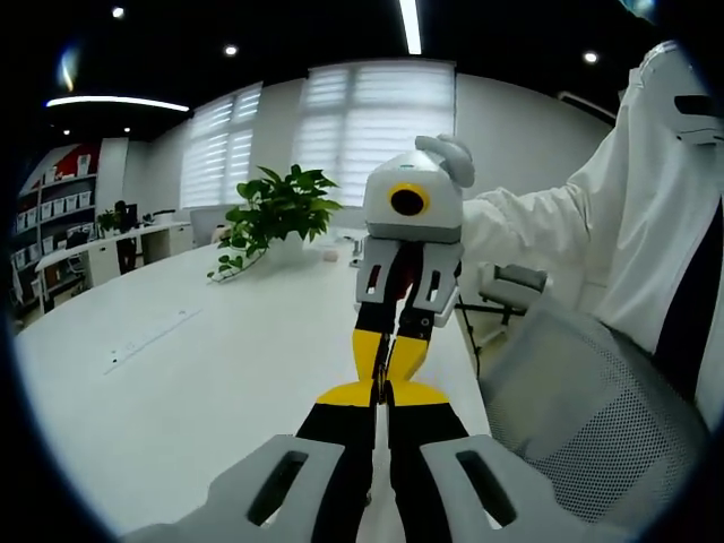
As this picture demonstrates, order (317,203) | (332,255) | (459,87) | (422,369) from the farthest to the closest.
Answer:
(459,87) > (332,255) > (317,203) > (422,369)

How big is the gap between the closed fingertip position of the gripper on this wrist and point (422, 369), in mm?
256

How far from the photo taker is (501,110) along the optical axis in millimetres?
1816

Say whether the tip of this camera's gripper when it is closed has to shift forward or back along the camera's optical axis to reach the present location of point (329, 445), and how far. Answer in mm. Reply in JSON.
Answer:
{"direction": "back", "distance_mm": 57}

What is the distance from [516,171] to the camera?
6.423 feet

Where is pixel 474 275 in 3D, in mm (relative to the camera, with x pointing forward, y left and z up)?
(2280, -972, 8)

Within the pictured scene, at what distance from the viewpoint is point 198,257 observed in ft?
2.73

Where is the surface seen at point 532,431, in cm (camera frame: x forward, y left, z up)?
(20.0, -18.7, -18.8)

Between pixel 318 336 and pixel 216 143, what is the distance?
3.63 m

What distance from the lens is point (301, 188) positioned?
0.77 meters

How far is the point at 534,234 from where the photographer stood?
25.8 centimetres

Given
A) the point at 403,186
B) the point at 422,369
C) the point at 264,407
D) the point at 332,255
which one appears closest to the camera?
the point at 403,186

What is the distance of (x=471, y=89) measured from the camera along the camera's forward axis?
1.82 meters

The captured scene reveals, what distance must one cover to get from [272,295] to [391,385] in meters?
0.53

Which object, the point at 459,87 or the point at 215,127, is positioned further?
the point at 215,127

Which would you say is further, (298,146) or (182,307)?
(298,146)

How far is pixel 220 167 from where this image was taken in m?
2.55

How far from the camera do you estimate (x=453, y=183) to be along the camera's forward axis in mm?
149

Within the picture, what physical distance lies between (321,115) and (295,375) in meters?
2.70

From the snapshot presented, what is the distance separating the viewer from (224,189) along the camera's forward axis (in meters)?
2.60

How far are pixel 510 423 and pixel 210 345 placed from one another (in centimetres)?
47.4

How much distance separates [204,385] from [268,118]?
122.43 inches

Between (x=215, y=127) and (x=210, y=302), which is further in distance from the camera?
(x=215, y=127)

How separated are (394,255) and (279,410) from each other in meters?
0.23

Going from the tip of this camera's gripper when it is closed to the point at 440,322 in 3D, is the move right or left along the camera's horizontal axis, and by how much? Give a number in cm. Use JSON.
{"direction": "right", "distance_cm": 4.0}

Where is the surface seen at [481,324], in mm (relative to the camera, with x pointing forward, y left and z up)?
(2069, -967, -447)

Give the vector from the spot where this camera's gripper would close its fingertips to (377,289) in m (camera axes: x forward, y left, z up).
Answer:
(0.062, 0.004, 0.049)
